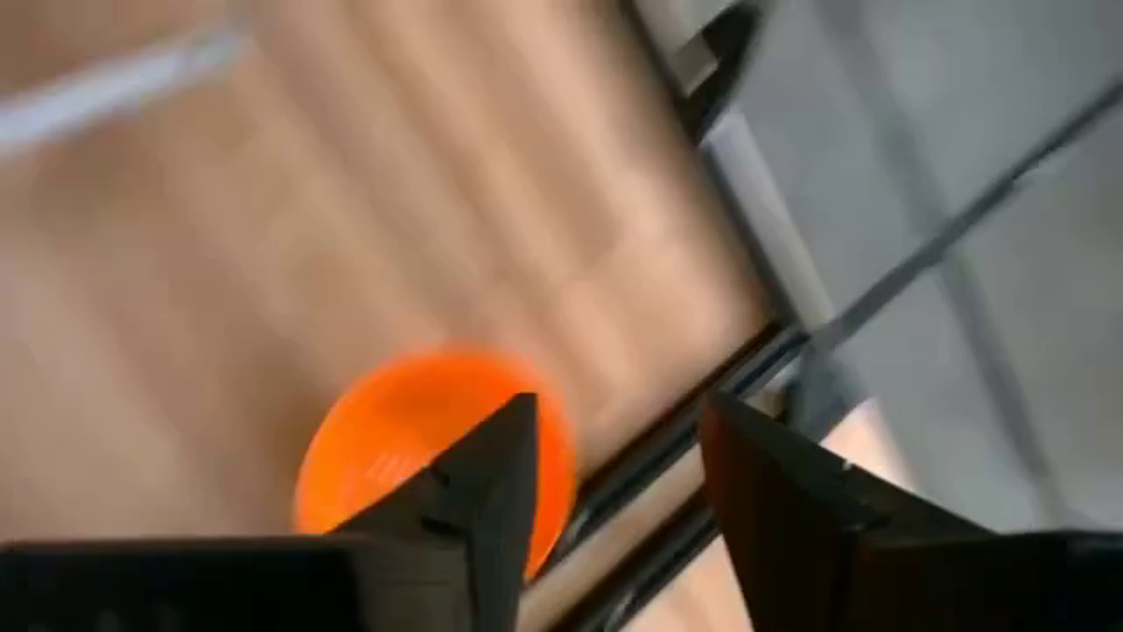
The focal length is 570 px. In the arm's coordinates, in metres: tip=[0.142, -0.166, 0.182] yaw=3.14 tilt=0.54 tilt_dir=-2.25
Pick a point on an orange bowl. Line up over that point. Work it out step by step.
Orange bowl: pixel (423, 401)
Going straight down, the gripper lands at: (464, 370)
Error right in the picture ≈ -0.020 m
Error up in the picture ≈ -0.015 m
Picture right, in the arm's axes = (cos(yaw), sin(yaw)) = (cos(3.14), sin(3.14)) = (-1.000, 0.002)
Picture up, in the arm's axes = (-sin(yaw), cos(yaw)) = (-0.002, -1.000)
Move = error right × picture right + error up × picture up = -0.020 × (-1.000, 0.002) + (-0.015) × (-0.002, -1.000) = (0.020, 0.015) m
New position = tip + move = (0.142, -0.166) + (0.020, 0.015) = (0.162, -0.151) m
Distance to move = √(0.020² + 0.015²) = 0.025 m
Lined up already (within 0.02 m)? 0.025 ≥ 0.02, so no
